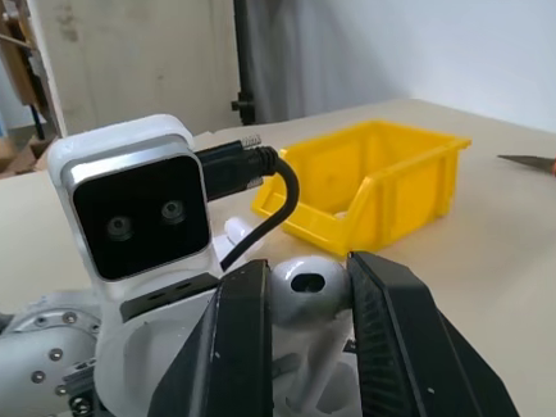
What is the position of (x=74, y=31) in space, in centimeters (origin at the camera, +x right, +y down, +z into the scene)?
(-37.2, -32.3, 94.5)

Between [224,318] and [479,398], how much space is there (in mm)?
35

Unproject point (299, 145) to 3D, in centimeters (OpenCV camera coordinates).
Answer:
(1.9, -5.8, 47.6)

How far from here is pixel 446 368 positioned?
2.51 inches

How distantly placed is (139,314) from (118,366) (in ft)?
0.055

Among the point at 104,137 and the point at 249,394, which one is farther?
the point at 104,137

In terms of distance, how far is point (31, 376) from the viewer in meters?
0.204

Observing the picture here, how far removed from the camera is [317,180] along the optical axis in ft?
1.656

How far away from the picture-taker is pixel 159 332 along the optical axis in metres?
0.154

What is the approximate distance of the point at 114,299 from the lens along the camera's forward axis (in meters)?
0.157

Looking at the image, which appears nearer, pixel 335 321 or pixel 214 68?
pixel 335 321

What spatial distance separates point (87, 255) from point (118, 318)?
23mm

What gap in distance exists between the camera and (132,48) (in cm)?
98.9

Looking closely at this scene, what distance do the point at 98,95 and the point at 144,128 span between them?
0.902m

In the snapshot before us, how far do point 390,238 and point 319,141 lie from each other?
12.0 centimetres

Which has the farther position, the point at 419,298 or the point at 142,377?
the point at 142,377

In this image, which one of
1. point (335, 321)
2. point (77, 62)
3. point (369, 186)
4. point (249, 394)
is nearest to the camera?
point (249, 394)

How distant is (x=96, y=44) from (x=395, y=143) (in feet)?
2.205

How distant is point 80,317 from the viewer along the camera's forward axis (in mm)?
218

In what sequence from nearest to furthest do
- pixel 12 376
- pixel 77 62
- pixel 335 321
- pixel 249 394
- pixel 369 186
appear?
1. pixel 249 394
2. pixel 335 321
3. pixel 12 376
4. pixel 369 186
5. pixel 77 62

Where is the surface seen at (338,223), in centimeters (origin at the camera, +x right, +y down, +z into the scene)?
(4.8, 1.3, 40.3)

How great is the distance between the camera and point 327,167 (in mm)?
509

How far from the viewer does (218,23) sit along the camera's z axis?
104.7 centimetres
